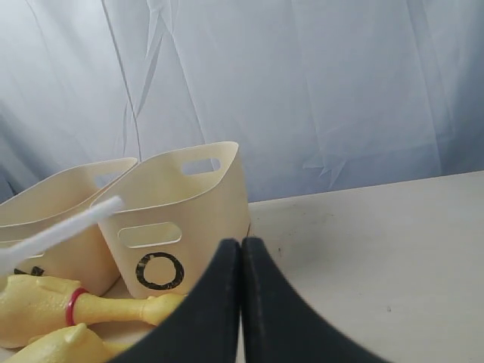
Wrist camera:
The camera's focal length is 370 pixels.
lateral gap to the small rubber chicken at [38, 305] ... Left 0.236 meters.
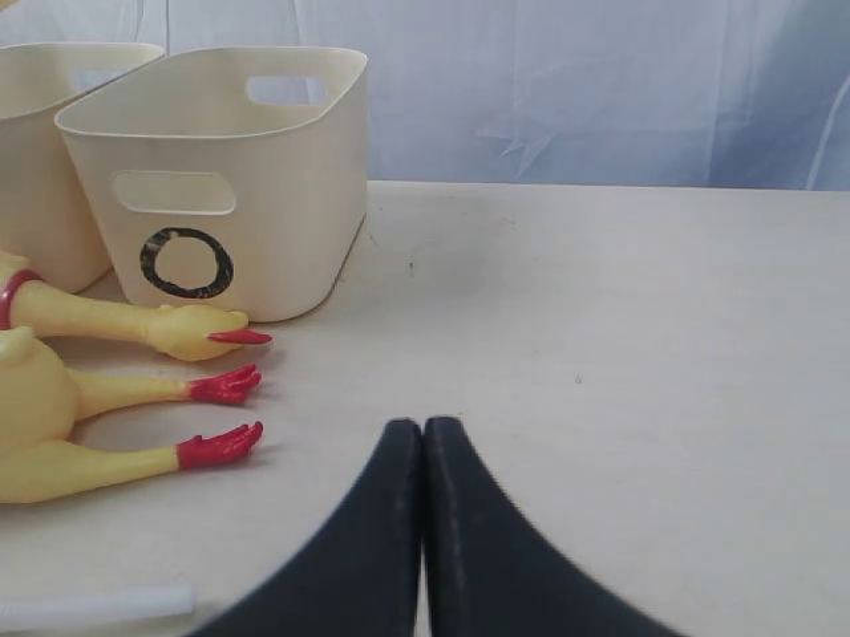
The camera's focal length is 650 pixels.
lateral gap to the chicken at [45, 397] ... Left 0.196 meters.
